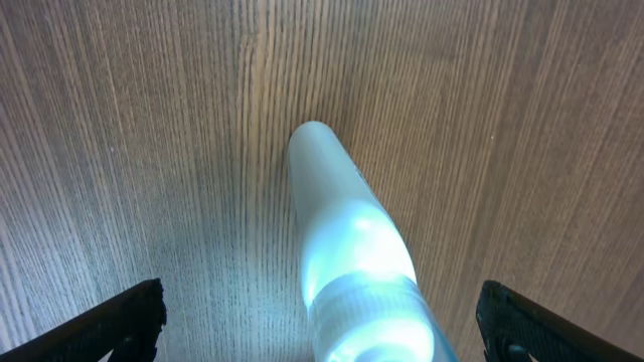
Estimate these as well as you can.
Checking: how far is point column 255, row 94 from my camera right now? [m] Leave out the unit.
0.160
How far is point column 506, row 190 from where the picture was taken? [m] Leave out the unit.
0.207
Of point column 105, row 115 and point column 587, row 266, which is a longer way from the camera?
point column 587, row 266
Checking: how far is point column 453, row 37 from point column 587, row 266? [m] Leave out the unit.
0.211
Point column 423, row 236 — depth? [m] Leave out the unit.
0.212
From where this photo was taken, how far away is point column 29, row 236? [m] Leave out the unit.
0.170
